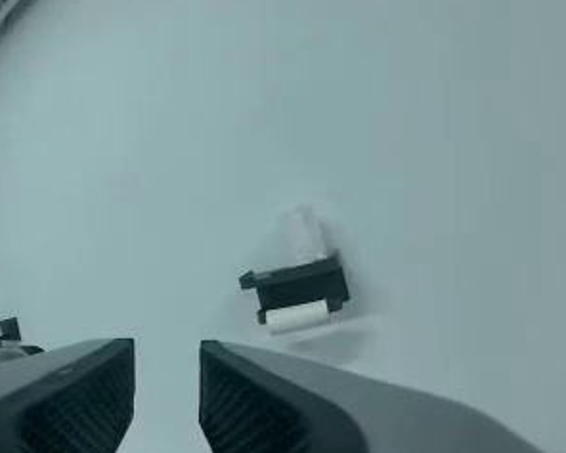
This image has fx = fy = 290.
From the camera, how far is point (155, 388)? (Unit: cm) 67.3 cm
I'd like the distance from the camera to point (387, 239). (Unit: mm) 578 mm
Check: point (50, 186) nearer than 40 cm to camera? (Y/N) N
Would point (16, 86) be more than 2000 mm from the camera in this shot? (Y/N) N
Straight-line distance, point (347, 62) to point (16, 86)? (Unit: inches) 52.0 in
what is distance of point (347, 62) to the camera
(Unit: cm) 58.2 cm
